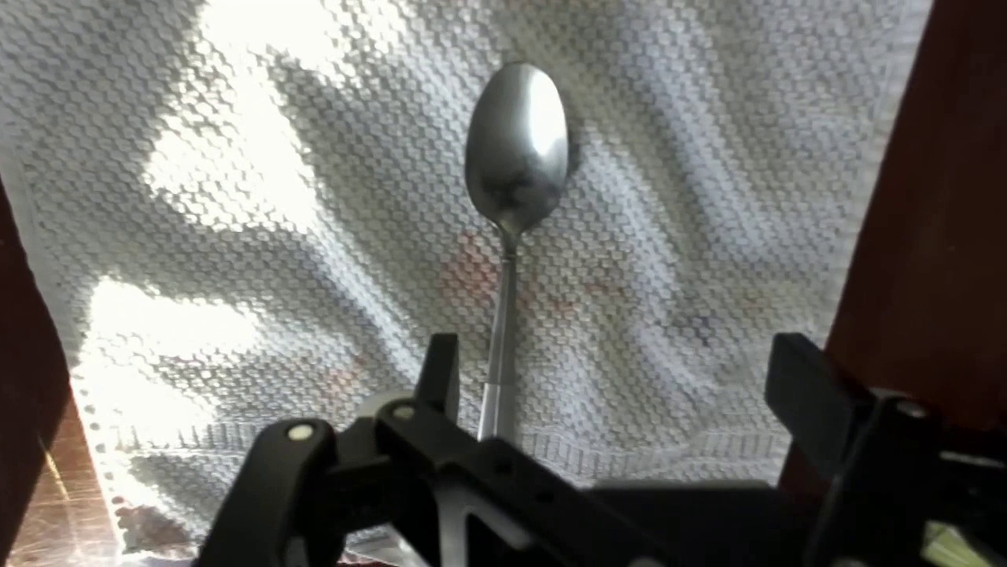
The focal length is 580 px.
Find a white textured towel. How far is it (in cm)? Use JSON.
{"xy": [669, 260], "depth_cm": 20.9}
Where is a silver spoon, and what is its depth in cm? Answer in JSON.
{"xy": [515, 150], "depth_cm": 18.4}
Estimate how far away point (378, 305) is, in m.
0.209
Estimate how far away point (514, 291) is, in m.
0.210
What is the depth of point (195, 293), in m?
0.206
